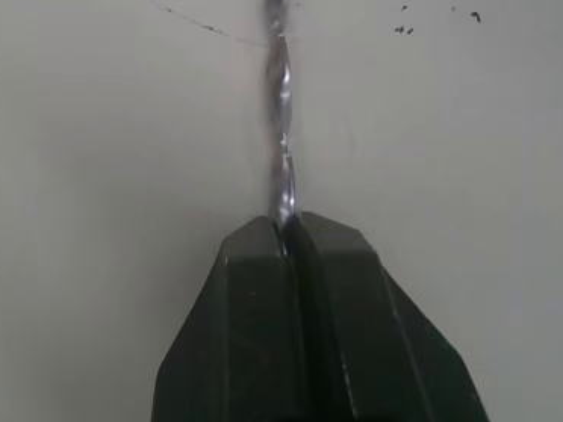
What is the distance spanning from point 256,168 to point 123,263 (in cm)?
2.7

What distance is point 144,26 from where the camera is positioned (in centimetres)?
10.2

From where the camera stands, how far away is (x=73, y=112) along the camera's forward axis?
101 mm

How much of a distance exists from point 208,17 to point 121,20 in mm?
15

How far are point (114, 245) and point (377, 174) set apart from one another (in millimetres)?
45

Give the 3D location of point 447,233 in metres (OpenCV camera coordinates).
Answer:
(0.026, 0.004, 0.099)

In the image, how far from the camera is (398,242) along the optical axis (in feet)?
0.324

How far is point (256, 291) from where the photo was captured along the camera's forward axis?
0.068m

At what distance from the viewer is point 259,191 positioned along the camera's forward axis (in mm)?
100

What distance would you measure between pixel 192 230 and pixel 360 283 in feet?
0.118

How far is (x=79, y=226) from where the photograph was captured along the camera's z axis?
3.87 inches

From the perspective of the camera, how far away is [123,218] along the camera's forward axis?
0.099 meters

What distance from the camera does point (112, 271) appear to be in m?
0.097

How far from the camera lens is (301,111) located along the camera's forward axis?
0.333ft

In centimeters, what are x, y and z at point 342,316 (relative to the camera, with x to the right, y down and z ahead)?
(0.7, 1.2, 6.9)

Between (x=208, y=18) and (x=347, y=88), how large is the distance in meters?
0.027

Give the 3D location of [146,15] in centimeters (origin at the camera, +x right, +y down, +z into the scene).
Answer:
(-2.4, -3.4, 10.2)
